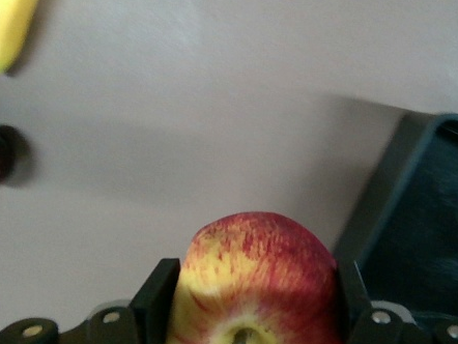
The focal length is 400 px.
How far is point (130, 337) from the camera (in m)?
0.10
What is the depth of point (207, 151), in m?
0.37
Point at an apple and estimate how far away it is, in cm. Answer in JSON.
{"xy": [254, 318], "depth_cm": 12.5}
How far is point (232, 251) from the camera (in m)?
0.13
